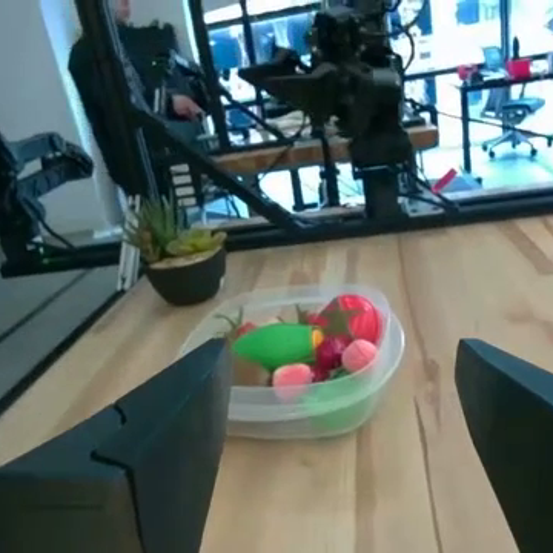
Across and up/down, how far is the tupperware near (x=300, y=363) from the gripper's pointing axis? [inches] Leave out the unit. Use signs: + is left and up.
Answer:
[0.7, -5.5]
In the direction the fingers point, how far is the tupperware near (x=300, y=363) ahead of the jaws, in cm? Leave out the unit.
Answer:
23.4
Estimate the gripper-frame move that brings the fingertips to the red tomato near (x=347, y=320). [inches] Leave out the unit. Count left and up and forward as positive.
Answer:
[-0.8, -4.8, 10.7]
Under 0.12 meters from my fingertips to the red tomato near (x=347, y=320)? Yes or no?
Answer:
No.
